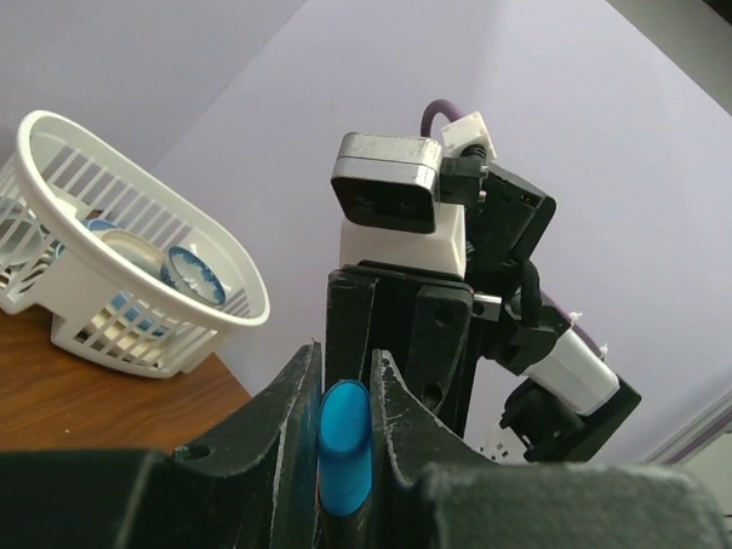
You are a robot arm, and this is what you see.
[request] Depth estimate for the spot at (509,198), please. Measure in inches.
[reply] The spot at (509,198) sits about 9.9 in away.
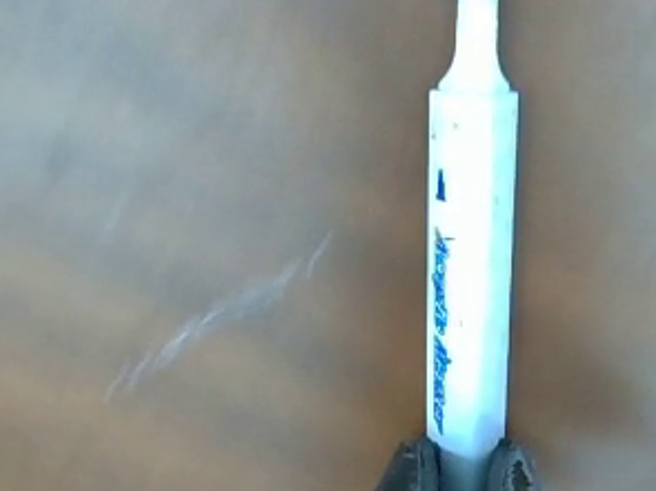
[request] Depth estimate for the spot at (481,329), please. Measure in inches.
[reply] The spot at (481,329) sits about 5.2 in away.
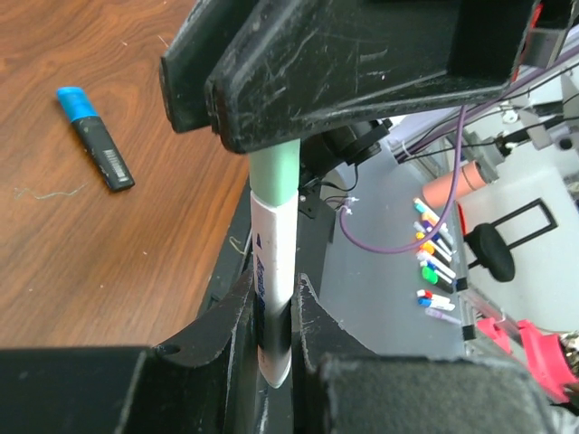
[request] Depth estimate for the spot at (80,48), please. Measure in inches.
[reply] The spot at (80,48) sits about 14.5 in away.
